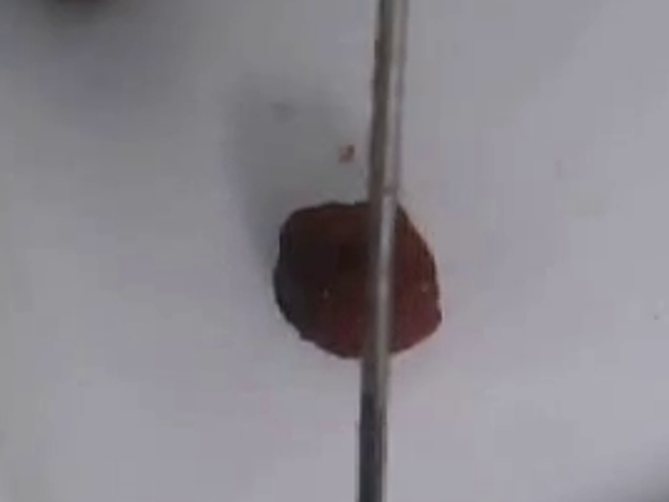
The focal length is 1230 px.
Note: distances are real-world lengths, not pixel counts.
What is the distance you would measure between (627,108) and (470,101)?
0.084 feet

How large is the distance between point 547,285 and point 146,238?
0.067 m

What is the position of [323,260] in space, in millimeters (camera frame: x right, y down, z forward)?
(-2, 2, 183)

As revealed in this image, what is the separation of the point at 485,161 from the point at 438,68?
0.061 feet

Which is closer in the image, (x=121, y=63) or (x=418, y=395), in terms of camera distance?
(x=418, y=395)

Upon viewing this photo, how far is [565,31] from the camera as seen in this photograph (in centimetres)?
20.7

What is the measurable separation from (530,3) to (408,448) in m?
0.078

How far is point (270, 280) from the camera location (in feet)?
0.659

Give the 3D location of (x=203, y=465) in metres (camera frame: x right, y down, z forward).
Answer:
(-0.021, 0.034, 0.193)

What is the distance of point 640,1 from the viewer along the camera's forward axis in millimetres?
207

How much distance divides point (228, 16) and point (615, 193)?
0.074m

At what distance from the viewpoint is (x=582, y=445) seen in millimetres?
186

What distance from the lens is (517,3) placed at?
0.210 m

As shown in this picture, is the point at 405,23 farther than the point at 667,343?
Yes

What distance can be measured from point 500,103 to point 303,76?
1.34 inches

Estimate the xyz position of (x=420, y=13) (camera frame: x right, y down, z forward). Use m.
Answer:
(0.015, -0.041, 0.212)

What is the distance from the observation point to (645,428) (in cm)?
18.5

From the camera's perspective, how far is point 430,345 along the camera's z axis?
0.635ft

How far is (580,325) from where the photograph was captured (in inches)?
7.53

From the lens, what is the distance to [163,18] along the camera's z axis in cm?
21.8
